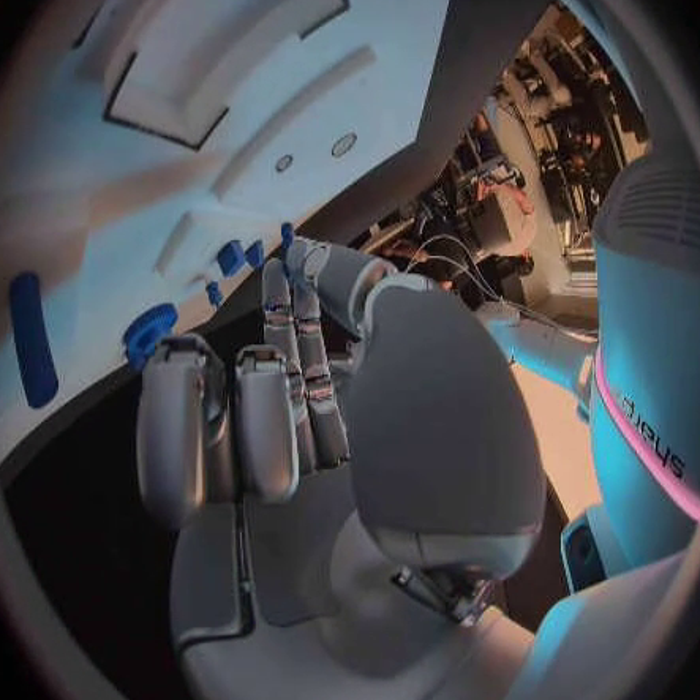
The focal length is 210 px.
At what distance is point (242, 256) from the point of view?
0.163 metres

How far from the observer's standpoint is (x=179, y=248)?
0.111 meters

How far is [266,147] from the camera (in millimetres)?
89

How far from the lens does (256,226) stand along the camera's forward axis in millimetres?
166

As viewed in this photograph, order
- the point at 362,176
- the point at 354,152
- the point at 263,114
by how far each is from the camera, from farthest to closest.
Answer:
the point at 362,176 > the point at 354,152 > the point at 263,114

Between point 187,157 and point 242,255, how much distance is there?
4.02 inches

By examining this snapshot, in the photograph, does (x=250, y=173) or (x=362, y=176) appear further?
(x=362, y=176)

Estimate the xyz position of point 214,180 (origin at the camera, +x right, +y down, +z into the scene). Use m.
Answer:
(-0.075, -0.074, 0.089)

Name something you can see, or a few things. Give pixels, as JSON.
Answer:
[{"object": "long blue bar", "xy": [30, 340]}]

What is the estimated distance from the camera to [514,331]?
1.327ft

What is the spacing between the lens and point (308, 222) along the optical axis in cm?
25.3

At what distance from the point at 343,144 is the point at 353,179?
0.081 meters

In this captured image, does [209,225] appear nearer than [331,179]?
Yes

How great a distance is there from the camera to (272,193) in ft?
0.445

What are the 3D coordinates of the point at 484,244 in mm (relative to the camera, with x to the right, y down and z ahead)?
(966, -606, 1281)

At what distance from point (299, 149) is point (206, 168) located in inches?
2.27

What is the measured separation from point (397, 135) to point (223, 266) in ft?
0.619

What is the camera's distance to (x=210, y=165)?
7.8cm
